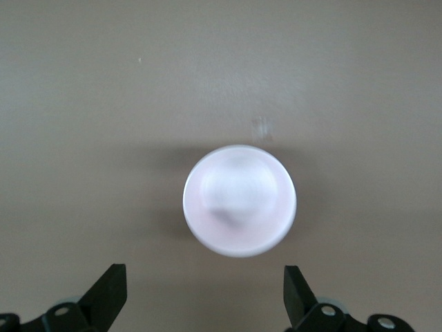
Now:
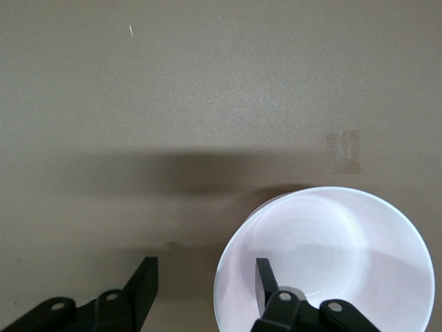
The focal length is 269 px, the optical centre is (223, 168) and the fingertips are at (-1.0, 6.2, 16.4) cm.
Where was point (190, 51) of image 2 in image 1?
[173, 72]
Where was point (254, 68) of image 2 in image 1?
[209, 81]
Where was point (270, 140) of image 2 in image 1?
[219, 122]
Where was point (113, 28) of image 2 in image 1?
[130, 61]
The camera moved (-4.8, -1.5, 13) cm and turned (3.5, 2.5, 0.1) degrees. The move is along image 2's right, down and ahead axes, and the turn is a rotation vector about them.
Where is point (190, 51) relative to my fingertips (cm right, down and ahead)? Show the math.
In image 1: (173, 72)
Lens distortion: small
With the camera's turn undone = (173, 72) rotated by (-3.5, -2.5, -0.1) degrees = (162, 89)
Disparity in y = 89 - 51 = 38 px
Pixels from centre = 89 - 168 = -79 px
Depth = (focal length * move down - pixels from centre * move ahead) / disparity = (269 * (-1.5) - (-79) * 13) / 38 = (-403.5 - (-1027)) / 38 = 623.5 / 38 = 16.4 cm
Right of the camera = (x - centre x) * depth / focal length = (190 - 223) * 16.4 / 269 = -2.0 cm
Down from the camera = (y - centre y) * depth / focal length = (51 - 168) * 16.4 / 269 = -7.1 cm
From the fingertips = (right, down, depth) - fingertips = (-2.0, -7.1, 16.4) - (-1.0, 6.2, 16.4) = (-1.0, -13.3, 0.0) cm
Is that point where the fingertips would close? no
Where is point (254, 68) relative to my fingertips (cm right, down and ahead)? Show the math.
In image 1: (209, 81)
Lens distortion: small
With the camera's turn undone = (209, 81) rotated by (-3.5, -2.5, -0.1) degrees = (197, 99)
Disparity in x = 197 - 254 = -57 px
Pixels from centre = 197 - 223 = -26 px
Depth = (focal length * move right - pixels from centre * move ahead) / disparity = (269 * (-4.8) - (-26) * 13) / (-57) = (-1291.2 - (-338)) / (-57) = -953.2 / (-57) = 16.7 cm
Right of the camera = (x - centre x) * depth / focal length = (254 - 223) * 16.7 / 269 = 1.9 cm
Down from the camera = (y - centre y) * depth / focal length = (68 - 168) * 16.7 / 269 = -6.2 cm
From the fingertips = (right, down, depth) - fingertips = (1.9, -6.2, 16.7) - (-1.0, 6.2, 16.4) = (2.9, -12.4, 0.3) cm
Is that point where the fingertips would close? no
